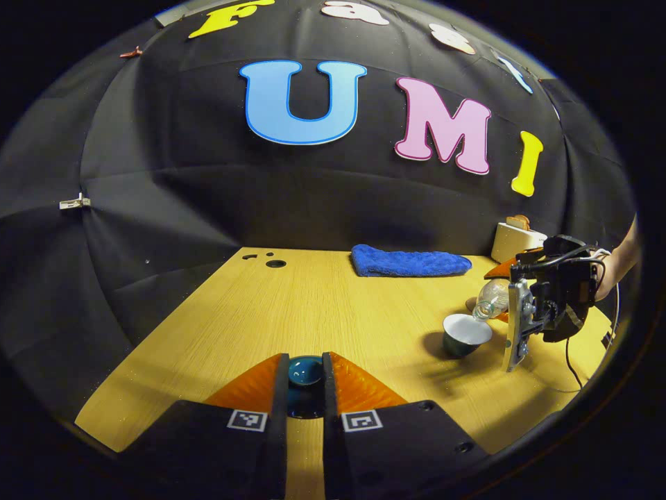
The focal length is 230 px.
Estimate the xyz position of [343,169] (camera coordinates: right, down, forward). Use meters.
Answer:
(0.032, -0.241, 0.545)

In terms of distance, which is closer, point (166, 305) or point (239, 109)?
point (239, 109)

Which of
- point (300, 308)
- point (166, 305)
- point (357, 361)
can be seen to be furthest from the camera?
point (166, 305)

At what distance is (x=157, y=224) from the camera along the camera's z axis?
0.476 meters

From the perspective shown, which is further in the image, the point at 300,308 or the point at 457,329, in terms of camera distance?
the point at 300,308

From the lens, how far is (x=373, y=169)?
1.817ft

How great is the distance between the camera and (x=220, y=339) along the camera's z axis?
25.6 cm

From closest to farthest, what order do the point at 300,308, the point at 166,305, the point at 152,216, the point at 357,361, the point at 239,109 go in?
the point at 357,361, the point at 300,308, the point at 239,109, the point at 152,216, the point at 166,305

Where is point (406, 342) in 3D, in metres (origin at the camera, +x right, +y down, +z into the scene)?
(0.118, 0.157, 0.296)

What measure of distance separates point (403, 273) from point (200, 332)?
1.546 feet

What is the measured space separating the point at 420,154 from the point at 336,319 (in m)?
0.536

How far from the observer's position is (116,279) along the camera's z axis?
37.6 centimetres

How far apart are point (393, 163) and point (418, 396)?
58.6 cm

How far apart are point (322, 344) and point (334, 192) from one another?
44.0 centimetres

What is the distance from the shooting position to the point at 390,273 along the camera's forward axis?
1.763 ft

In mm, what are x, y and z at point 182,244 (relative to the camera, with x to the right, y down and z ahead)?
(-445, -20, 543)

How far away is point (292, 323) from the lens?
32.5cm

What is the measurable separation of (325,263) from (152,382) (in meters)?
0.500

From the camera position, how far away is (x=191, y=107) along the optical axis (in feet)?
1.258

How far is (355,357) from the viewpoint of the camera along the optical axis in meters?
0.261

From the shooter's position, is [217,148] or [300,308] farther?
[217,148]

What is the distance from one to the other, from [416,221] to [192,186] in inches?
26.53

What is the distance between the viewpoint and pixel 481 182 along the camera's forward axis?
1.946ft
